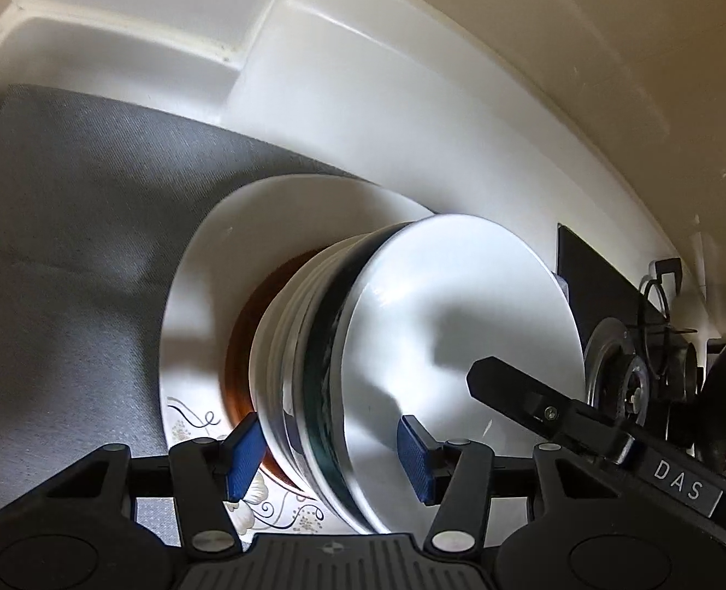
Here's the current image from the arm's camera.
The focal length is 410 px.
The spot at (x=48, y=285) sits 16.1 centimetres from the camera.
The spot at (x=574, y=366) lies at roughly 16.8 centimetres from the camera.
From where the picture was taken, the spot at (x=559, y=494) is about 6.9 centimetres away.
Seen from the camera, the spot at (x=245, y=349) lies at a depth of 20.1 centimetres.
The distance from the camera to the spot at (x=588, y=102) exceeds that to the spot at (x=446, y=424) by 16.1 centimetres.
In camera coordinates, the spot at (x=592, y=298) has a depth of 44.0 centimetres.
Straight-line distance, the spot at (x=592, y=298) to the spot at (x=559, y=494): 44.2 centimetres.
